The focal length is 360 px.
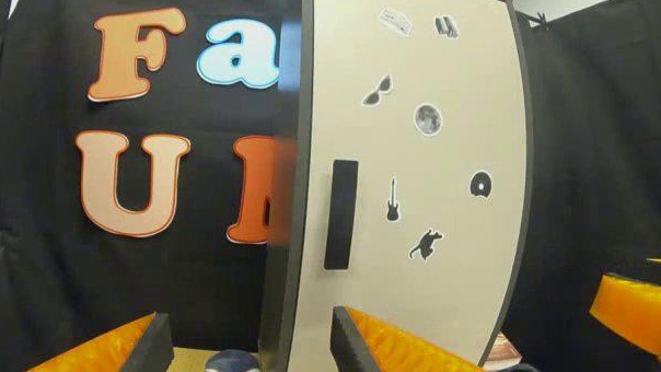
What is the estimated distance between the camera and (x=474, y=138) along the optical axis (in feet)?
1.588

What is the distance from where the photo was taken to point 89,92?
2.473 ft

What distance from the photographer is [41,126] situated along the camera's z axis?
710 mm

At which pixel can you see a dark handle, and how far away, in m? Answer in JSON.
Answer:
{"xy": [340, 214], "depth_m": 0.409}

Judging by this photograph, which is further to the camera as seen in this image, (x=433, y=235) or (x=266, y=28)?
(x=266, y=28)

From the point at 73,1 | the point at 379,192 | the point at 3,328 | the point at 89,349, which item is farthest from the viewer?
the point at 73,1

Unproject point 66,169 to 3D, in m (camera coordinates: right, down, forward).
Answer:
(-0.707, -0.040, 0.749)

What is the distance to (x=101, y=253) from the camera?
2.583 feet

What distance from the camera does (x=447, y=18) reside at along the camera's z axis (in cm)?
46.8

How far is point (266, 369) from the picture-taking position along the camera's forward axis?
0.532 metres

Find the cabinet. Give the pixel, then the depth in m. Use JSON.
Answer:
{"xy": [414, 197], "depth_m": 0.462}

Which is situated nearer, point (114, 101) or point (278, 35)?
point (114, 101)

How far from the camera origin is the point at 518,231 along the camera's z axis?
1.707ft

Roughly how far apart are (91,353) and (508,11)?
2.353ft

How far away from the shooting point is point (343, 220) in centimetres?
41.0

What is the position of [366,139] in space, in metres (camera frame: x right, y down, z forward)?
(0.047, -0.066, 0.442)

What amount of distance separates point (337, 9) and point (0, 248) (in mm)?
1044

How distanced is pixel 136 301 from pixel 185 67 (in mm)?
759

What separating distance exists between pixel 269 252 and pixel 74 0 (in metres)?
1.039
